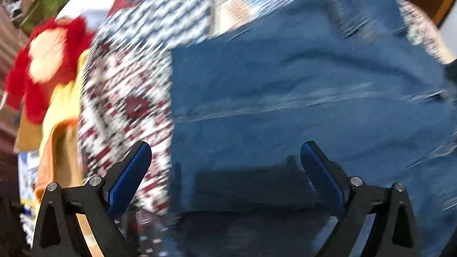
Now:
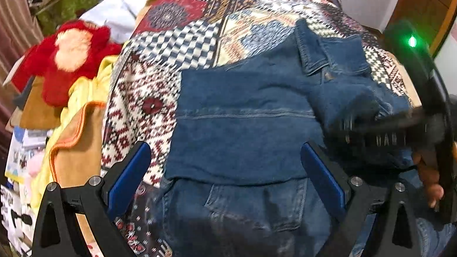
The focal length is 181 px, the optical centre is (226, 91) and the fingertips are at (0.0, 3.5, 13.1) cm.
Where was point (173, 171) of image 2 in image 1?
[179, 199]
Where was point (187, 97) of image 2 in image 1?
[183, 87]
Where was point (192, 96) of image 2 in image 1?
[189, 85]
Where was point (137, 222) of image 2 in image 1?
[148, 254]
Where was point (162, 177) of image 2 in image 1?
[166, 203]
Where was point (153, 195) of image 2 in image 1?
[159, 224]
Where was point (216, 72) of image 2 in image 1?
[217, 44]
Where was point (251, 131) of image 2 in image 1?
[279, 131]
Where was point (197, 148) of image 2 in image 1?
[206, 163]
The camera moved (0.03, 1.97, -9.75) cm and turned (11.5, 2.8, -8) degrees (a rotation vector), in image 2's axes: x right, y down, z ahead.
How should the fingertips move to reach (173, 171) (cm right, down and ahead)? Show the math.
Same point in image 1: (179, 199)
Lens distortion: too large to triangulate
Depth by eye ≈ 22.6 cm
Right of the camera ≈ -7.3 cm
Down from the camera ≈ 11.1 cm
Offset = (right, down, depth) - fingertips = (-7.3, 11.1, 22.6) - (0.0, 3.5, 13.1) = (-7.3, 7.6, 9.5) cm
Between the fingers? no
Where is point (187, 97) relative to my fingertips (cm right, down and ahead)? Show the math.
Same point in image 1: (183, 87)
Lens distortion: small
With the camera's turn undone = (183, 87) rotated by (-11.5, -2.8, 8) degrees = (171, 117)
Parallax in y = 117 - 97 = 20 px
Pixels from centre = 117 - 91 = 26 px
Depth = (focal length * move down - pixels from centre * move ahead) / parallax = (181 * 1.97 - 26 * (-9.75)) / 20 = (356.57 - (-253.5)) / 20 = 610.07 / 20 = 30.5 cm
Right of the camera = (x - centre x) * depth / focal length = (187 - 226) * 30.5 / 181 = -6.6 cm
Down from the camera = (y - centre y) * depth / focal length = (97 - 91) * 30.5 / 181 = 1.0 cm
Offset = (right, down, depth) - fingertips = (-6.6, 1.0, 30.5) - (0.0, 3.5, 13.1) = (-6.6, -2.5, 17.4) cm
Between the fingers? no
